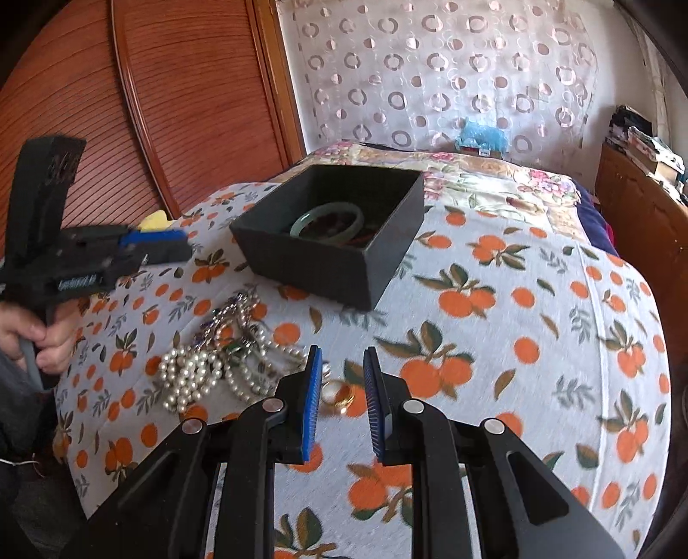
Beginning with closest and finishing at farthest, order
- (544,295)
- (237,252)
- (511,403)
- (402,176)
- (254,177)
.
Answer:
(511,403)
(544,295)
(402,176)
(237,252)
(254,177)

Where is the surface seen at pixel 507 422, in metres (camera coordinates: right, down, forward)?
(0.094, 0.075, 0.117)

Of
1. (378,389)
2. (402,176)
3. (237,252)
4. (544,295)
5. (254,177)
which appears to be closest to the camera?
(378,389)

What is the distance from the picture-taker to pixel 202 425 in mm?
64

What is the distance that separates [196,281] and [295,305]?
0.131 meters

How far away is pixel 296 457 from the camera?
0.065 meters

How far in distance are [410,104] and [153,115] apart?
167.6cm

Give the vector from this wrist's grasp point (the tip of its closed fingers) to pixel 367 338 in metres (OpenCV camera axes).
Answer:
(0.015, -0.004, 0.046)

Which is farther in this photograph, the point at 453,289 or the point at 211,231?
the point at 211,231

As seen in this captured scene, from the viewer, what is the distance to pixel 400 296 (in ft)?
0.642

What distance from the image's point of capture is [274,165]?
123.8 centimetres

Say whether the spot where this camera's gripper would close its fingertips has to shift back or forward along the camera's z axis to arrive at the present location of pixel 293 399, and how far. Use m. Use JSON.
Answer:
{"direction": "back", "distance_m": 0.046}

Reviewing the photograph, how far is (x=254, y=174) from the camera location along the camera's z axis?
3.734 feet

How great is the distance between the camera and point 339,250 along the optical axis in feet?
0.514

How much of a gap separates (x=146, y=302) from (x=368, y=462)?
0.932 ft

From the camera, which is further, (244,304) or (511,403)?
(244,304)

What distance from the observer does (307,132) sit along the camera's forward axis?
6.729 feet

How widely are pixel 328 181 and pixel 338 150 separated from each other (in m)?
1.185

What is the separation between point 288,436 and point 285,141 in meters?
1.474

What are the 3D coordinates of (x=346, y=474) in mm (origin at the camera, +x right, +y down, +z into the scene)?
(2, 98, 117)

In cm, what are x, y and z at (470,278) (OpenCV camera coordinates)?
(10.3, -0.9, 19.5)

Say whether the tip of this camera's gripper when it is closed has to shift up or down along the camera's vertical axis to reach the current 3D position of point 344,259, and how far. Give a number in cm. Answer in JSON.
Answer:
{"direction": "up", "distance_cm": 5.5}

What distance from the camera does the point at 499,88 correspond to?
1162mm

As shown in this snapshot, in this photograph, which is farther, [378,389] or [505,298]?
[505,298]

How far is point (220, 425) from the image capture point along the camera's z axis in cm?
7.1

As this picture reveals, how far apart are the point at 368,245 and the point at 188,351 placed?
15.6 cm

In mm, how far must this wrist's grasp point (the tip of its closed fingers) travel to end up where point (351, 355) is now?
40
